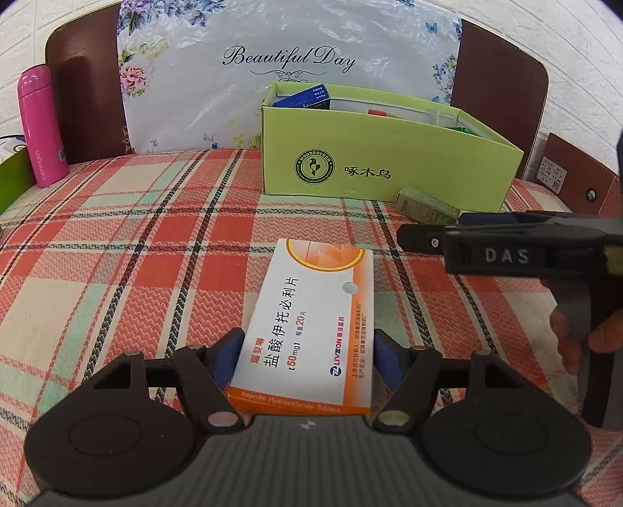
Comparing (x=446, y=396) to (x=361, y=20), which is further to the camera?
(x=361, y=20)

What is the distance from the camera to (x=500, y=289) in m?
0.203

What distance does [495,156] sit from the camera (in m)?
0.238

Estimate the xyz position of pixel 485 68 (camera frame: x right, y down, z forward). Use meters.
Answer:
(0.273, -0.298, 0.303)

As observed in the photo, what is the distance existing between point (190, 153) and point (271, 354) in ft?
1.064

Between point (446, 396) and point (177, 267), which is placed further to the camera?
point (177, 267)

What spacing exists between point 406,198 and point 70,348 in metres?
0.295

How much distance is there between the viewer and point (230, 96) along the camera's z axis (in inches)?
13.10

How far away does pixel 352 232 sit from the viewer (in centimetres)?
23.5

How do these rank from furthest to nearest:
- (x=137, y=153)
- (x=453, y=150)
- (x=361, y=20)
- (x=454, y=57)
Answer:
(x=137, y=153) → (x=454, y=57) → (x=361, y=20) → (x=453, y=150)

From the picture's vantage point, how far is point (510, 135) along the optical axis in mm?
372

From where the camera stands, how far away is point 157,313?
0.164 meters

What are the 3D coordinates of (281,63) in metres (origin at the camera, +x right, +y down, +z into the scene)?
(-0.033, -0.259, 0.309)

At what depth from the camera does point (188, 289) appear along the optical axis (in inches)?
7.12

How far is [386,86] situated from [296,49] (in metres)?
0.131

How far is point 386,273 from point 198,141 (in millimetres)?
329

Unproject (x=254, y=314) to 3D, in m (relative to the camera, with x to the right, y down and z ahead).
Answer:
(-0.027, 0.026, 0.146)

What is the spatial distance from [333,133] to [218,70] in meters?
0.212

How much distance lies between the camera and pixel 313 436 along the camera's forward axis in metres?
0.055

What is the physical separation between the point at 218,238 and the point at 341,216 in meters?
0.108

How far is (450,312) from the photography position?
0.593ft

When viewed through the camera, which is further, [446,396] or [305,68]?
[305,68]

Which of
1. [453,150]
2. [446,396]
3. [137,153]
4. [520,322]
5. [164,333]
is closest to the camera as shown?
[446,396]
